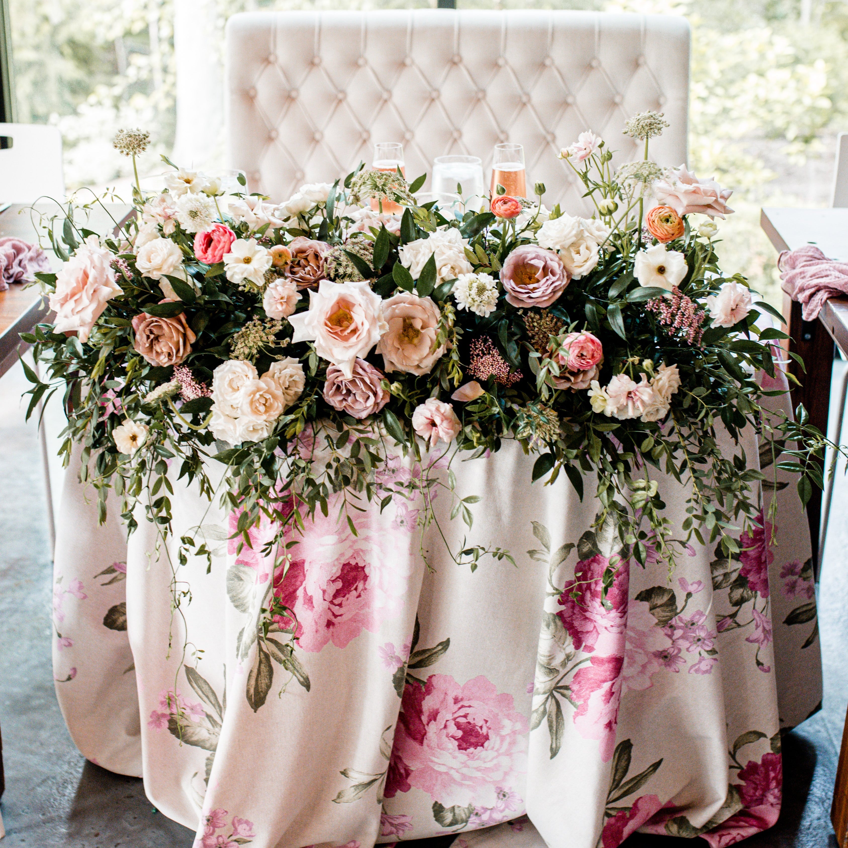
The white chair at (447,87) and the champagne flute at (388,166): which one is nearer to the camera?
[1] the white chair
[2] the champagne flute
2

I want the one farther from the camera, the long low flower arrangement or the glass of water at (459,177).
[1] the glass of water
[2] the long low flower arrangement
1

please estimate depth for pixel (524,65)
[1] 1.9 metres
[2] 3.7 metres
2

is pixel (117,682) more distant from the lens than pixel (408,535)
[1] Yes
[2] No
1

